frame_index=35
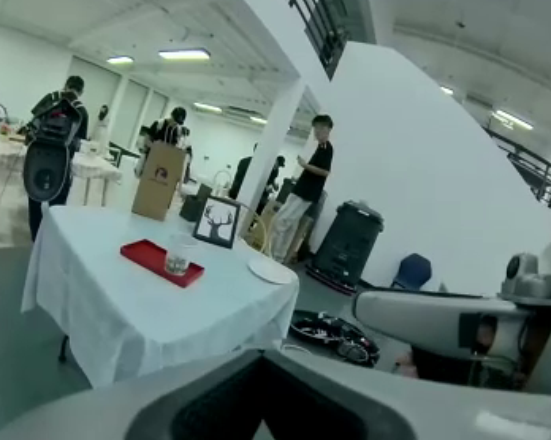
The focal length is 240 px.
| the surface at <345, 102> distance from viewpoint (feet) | 11 |
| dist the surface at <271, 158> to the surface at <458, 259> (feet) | 9 |
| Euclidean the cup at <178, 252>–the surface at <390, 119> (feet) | 12 |
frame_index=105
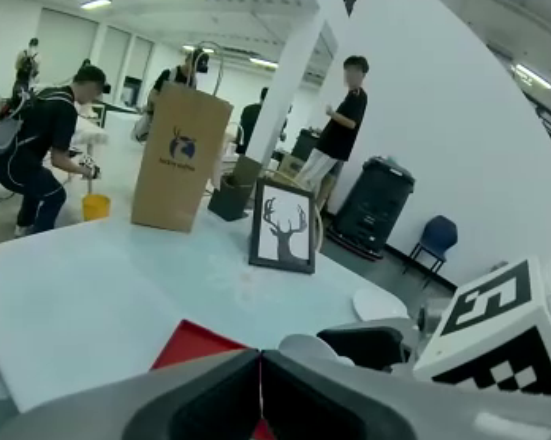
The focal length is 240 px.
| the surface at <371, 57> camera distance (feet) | 9 |
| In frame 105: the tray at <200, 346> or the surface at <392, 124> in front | tray at <200, 346> |
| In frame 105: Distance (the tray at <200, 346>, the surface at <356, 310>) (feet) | 1 |
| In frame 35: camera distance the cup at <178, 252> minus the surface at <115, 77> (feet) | -13 |
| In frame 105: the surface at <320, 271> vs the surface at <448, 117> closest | surface at <320, 271> |
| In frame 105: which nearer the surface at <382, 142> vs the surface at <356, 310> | surface at <356, 310> |
